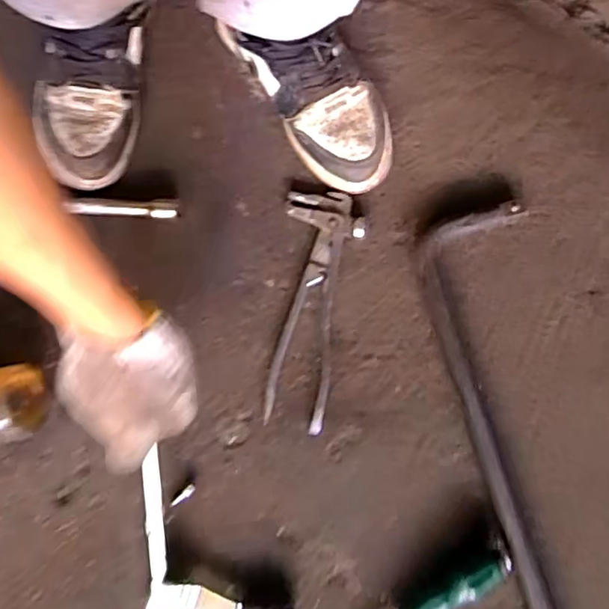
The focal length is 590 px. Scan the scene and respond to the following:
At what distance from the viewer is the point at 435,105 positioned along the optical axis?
646mm

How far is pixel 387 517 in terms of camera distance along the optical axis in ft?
1.737

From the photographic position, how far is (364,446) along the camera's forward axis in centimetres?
54.8

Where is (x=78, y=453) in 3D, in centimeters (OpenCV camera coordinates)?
(-20.8, 13.7, 54.5)

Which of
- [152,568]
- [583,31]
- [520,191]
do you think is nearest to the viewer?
[152,568]

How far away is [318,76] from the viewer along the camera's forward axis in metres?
0.572

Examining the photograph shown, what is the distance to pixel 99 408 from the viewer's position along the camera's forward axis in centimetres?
42.5

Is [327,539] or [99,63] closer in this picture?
[327,539]

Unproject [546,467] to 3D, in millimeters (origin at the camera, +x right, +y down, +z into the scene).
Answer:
(212, 143, 519)

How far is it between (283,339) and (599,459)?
0.302 meters

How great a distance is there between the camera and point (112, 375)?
0.405m

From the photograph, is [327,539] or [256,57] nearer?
[327,539]

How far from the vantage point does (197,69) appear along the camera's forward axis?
2.193ft

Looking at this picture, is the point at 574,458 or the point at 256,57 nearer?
the point at 574,458

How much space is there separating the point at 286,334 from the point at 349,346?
6.3 centimetres

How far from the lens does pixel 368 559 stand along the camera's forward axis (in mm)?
516

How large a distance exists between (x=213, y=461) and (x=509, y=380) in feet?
0.919

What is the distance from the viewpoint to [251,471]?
535mm

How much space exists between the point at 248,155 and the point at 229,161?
0.83 inches

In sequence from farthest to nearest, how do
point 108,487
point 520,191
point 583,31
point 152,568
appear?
point 583,31
point 520,191
point 108,487
point 152,568

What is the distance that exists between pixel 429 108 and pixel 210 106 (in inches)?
9.45

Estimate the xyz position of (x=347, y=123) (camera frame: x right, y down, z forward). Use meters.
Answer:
(0.043, -0.180, 0.589)

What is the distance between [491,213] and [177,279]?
1.026 feet
